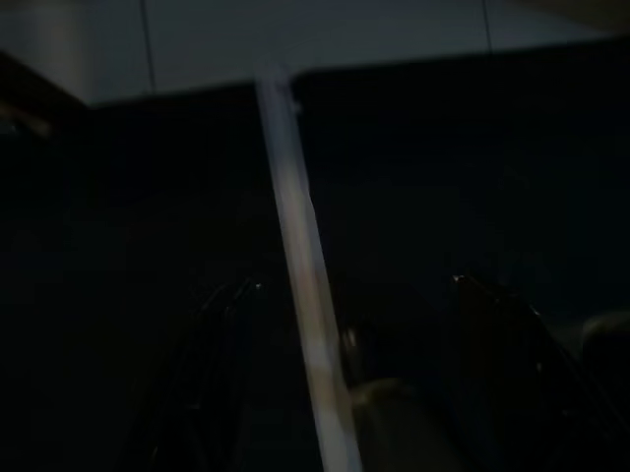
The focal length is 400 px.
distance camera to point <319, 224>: 0.635 metres
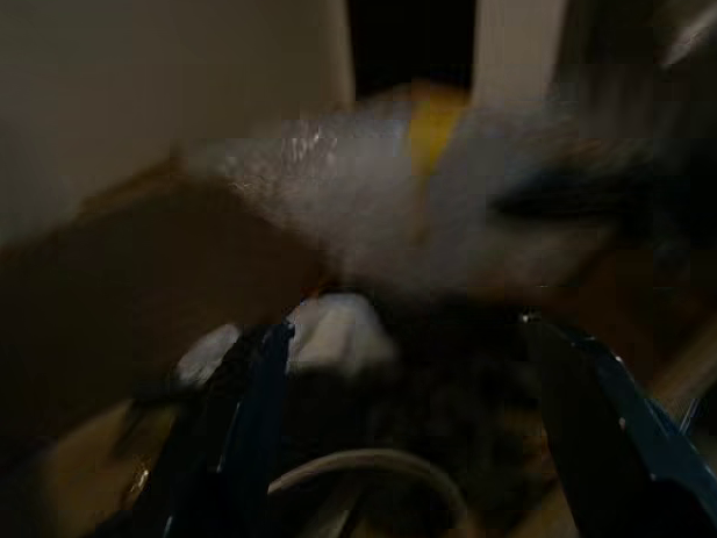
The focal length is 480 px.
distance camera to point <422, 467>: 0.285 metres
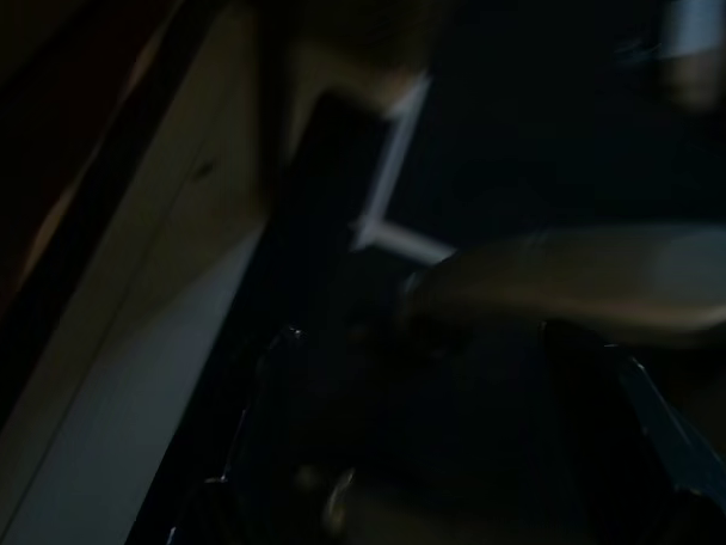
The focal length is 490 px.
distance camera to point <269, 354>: 0.098 metres
